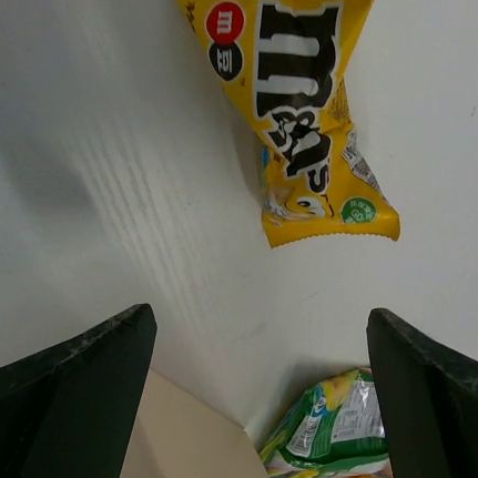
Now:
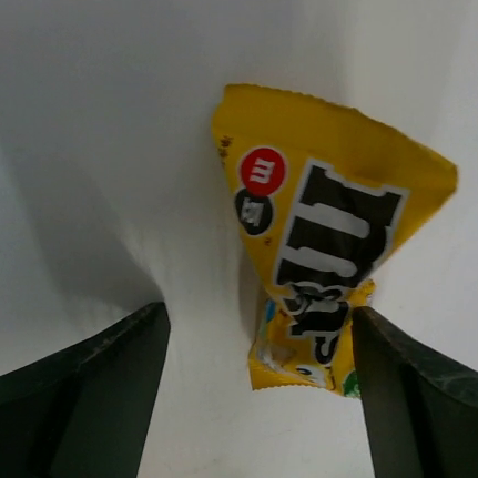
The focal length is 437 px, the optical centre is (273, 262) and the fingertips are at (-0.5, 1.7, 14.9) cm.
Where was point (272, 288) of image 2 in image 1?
[257, 123]
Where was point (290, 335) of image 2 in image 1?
[287, 177]
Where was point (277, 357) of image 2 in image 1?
[280, 197]
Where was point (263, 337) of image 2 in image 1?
[265, 183]
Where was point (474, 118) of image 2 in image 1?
out of view
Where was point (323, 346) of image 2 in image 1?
[315, 177]
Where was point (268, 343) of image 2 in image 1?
[270, 186]
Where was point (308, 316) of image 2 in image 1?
[298, 156]
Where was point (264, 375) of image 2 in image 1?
[279, 232]
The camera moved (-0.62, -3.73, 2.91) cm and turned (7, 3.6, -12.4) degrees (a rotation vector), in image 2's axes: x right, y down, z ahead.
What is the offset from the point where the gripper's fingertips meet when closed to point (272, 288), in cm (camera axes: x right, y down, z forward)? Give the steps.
In image 1: (257, 123)
Lens distortion: small
Without the rotation = (257, 123) rotated by (-7, -3.6, 12.4) degrees = (254, 176)
Shift in y = 176 − 288 = -112 px
Pixels from centre = 176 − 262 = -86 px
Depth = (focal length × move down − pixels from centre × move ahead) / shift = (437 × (-3.73) − (-86) × 2.91) / (-112) = (-1630.01 − (-250.26)) / (-112) = -1379.75 / (-112) = 12.3 cm
Right of the camera = (x − centre x) × depth / focal length = (272 − 273) × 12.3 / 437 = 0.0 cm
Down from the camera = (y − centre y) × depth / focal length = (288 − 262) × 12.3 / 437 = 0.7 cm
From the fingertips = (right, down, depth) − fingertips = (0.0, 0.7, 12.3) − (-0.5, 1.7, 14.9) = (0.5, -1.0, -2.6) cm
Would the fingertips close on that exact spot? no
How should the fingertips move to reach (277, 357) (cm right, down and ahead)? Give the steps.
In image 1: (280, 197)
Lens distortion: small
Without the rotation = (280, 197) rotated by (-7, -3.6, 12.4) degrees = (261, 250)
Shift in y = 250 − 357 = -107 px
Pixels from centre = 250 − 262 = -12 px
Depth = (focal length × move down − pixels from centre × move ahead) / shift = (437 × (-3.73) − (-12) × 2.91) / (-107) = (-1630.01 − (-34.92)) / (-107) = -1595.09 / (-107) = 14.9 cm
Right of the camera = (x − centre x) × depth / focal length = (277 − 273) × 14.9 / 437 = 0.1 cm
Down from the camera = (y − centre y) × depth / focal length = (357 − 262) × 14.9 / 437 = 3.2 cm
From the fingertips = (right, down, depth) − fingertips = (0.1, 3.2, 14.9) − (-0.5, 1.7, 14.9) = (0.6, 1.5, 0.0) cm
Would the fingertips close on that exact spot? maybe
